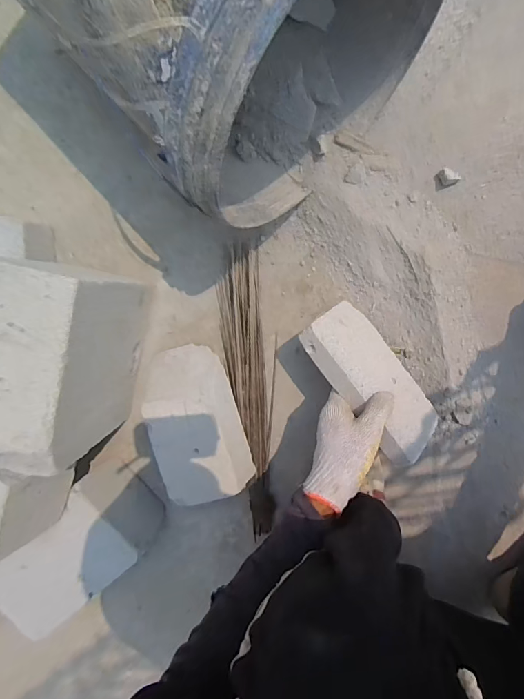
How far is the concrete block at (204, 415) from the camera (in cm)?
55.1
